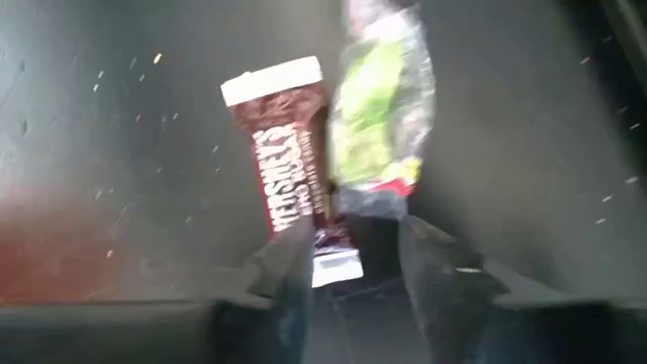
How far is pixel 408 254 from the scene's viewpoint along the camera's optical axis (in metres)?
0.096

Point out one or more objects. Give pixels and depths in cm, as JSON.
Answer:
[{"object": "green-wrapped sweet", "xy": [376, 111], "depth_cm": 9.5}, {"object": "brown chocolate bar", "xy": [283, 162], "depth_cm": 10.7}]

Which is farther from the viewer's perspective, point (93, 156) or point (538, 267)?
point (93, 156)

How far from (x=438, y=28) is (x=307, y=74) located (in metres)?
0.048

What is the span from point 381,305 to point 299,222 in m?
0.042

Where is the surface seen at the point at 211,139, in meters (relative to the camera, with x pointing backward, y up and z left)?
(-0.121, 0.015, 0.041)

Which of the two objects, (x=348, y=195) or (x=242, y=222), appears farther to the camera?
(x=242, y=222)

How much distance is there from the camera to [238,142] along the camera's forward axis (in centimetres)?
11.9

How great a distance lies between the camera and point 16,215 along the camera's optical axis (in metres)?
0.129

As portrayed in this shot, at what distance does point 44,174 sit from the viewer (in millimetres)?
128

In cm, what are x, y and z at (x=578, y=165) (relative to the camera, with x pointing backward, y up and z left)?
(-10.5, 0.5, -8.3)

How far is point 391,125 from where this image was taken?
95 millimetres

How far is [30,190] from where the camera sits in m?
0.129

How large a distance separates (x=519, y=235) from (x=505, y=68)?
0.056m

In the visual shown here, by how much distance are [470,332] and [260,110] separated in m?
0.087

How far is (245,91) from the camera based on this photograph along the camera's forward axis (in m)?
0.114

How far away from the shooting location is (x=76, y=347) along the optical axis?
36mm
